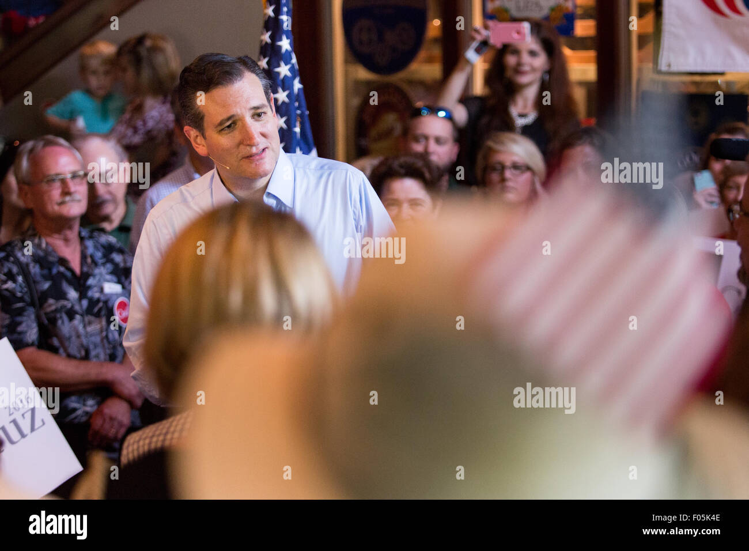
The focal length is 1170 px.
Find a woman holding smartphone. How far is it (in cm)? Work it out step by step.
Position in the image: (515, 94)
Edges: (458, 127), (566, 65)
Apparent span = sqrt((566 - 458)^2 + (127 - 65)^2) = 125 px
True span ≈ 30.8 cm
Distance = focal length * true span / apparent span = 1170 * 30.8 / 125 = 288.3 cm
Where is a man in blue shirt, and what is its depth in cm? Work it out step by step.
Position in the image: (254, 177)
Edges: (126, 348), (279, 138)
Apparent span = sqrt((279 - 126)^2 + (348 - 138)^2) = 260 px
True span ≈ 53.7 cm
Distance = focal length * true span / apparent span = 1170 * 53.7 / 260 = 241.7 cm
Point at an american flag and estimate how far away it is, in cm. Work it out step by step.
Position in the image: (605, 305)
Edges: (493, 237), (704, 374)
Apparent span = sqrt((704 - 493)^2 + (374 - 237)^2) = 252 px
True span ≈ 28.1 cm
Distance = focal length * true span / apparent span = 1170 * 28.1 / 252 = 130.5 cm
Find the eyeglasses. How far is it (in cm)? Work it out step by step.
Position in the image: (61, 178)
Edges: (32, 184), (85, 176)
Apparent span = sqrt((85 - 32)^2 + (184 - 176)^2) = 54 px
True span ≈ 12.8 cm
Distance = focal length * true span / apparent span = 1170 * 12.8 / 54 = 277.3 cm
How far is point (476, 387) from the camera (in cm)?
130.2
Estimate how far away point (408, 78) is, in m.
3.08
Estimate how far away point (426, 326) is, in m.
1.30
